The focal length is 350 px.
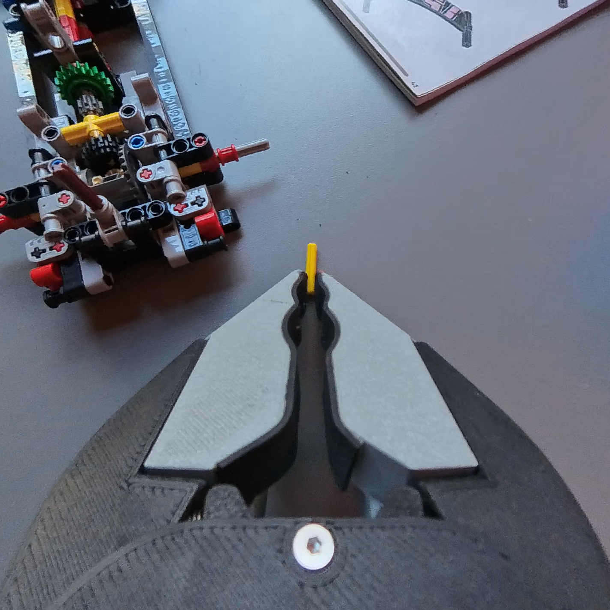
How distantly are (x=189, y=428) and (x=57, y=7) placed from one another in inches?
8.18

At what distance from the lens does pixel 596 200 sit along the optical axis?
0.16 meters

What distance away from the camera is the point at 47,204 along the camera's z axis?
0.14 metres

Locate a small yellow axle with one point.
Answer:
(311, 267)

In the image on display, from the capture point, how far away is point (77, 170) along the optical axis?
0.491 ft

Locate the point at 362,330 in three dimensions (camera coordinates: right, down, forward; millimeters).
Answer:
(17, 8, 100)

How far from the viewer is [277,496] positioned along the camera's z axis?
0.437 ft

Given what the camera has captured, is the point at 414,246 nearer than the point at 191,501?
No

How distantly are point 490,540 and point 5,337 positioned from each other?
18.6 centimetres

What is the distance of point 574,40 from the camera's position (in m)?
0.18

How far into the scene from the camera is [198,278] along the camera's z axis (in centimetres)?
15.6

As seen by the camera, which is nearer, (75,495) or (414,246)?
(75,495)

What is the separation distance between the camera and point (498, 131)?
0.17 m

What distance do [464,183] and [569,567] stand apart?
6.10 inches

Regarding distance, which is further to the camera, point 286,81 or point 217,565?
point 286,81

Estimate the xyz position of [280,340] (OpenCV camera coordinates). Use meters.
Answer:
(-0.007, 0.010, 0.096)

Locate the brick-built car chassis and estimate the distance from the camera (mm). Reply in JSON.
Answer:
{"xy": [87, 147], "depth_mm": 146}

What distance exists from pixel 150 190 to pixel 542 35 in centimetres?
21.8

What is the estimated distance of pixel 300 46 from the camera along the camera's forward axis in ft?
0.61
